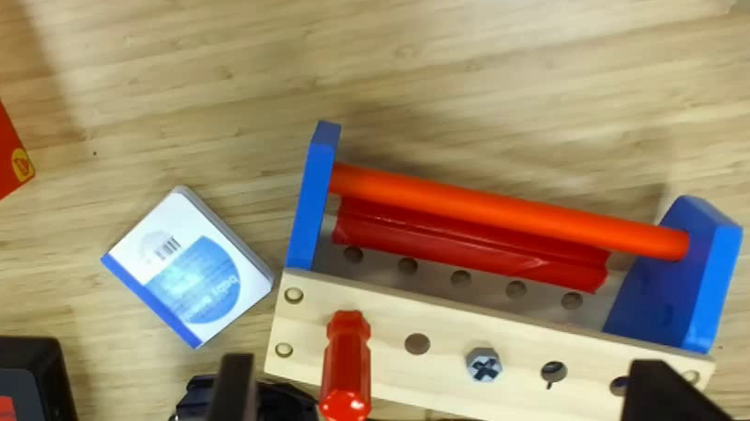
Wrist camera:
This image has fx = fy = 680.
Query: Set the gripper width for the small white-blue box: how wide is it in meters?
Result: about 0.098 m
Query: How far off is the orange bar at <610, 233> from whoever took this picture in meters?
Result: about 0.402 m
